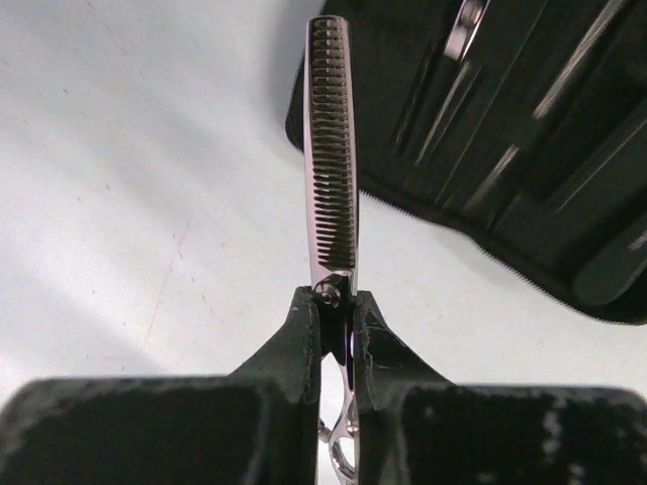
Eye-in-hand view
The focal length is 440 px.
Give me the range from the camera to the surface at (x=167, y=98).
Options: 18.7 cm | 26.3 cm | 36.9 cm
26.3 cm

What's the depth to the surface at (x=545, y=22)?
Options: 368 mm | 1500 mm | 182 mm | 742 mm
182 mm

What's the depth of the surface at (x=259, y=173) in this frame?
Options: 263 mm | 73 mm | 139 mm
263 mm

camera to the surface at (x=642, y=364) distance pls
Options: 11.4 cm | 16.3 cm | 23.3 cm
23.3 cm

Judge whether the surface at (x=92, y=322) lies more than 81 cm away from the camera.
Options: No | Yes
No

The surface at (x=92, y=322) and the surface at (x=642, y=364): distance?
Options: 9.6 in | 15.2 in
15.2 in

